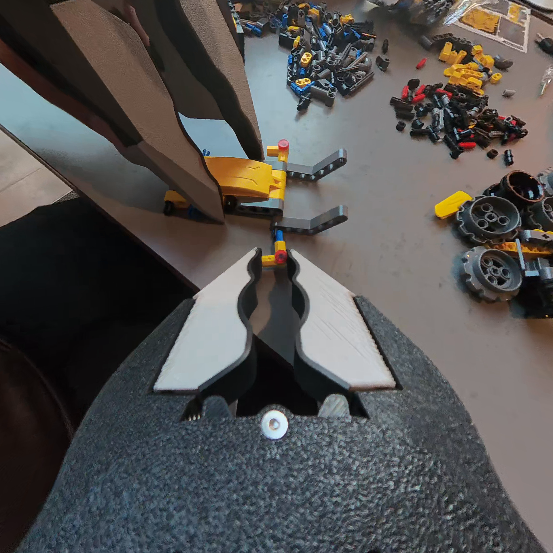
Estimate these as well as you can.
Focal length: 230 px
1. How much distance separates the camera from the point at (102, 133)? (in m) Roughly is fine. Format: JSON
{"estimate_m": 0.11}
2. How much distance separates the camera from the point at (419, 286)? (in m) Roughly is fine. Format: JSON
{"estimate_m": 0.16}
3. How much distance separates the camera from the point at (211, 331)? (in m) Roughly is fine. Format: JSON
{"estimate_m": 0.08}
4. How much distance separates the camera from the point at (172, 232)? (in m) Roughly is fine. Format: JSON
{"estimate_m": 0.15}
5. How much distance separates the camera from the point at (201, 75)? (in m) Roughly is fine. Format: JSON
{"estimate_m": 0.13}
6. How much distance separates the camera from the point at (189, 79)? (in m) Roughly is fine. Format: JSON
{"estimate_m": 0.14}
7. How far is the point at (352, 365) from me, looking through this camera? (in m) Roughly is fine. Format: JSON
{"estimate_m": 0.07}
